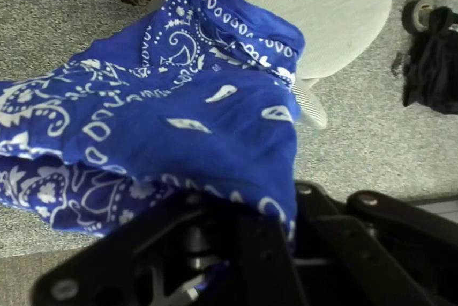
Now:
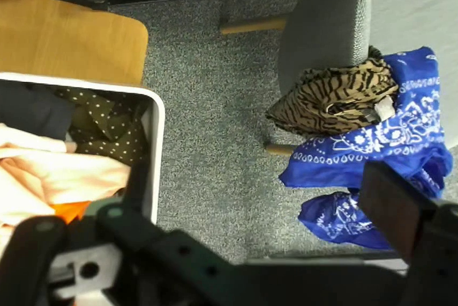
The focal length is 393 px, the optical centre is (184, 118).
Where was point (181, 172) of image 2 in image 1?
hidden
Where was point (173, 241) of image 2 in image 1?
on the gripper
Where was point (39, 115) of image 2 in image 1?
out of view
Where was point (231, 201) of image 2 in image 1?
hidden
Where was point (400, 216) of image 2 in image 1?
on the gripper
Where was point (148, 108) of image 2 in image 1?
out of view
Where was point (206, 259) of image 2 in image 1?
on the gripper
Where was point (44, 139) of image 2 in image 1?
out of view
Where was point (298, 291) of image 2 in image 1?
on the gripper
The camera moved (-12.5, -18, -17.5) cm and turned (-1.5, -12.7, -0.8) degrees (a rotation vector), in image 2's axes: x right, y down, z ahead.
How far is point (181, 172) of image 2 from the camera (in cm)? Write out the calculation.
Same point in image 1: hidden, so can't triangulate
Depth by eye: about 132.9 cm
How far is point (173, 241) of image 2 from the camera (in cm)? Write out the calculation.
Same point in image 1: it moves with the camera, so can't triangulate
Depth by eye: about 9.4 cm
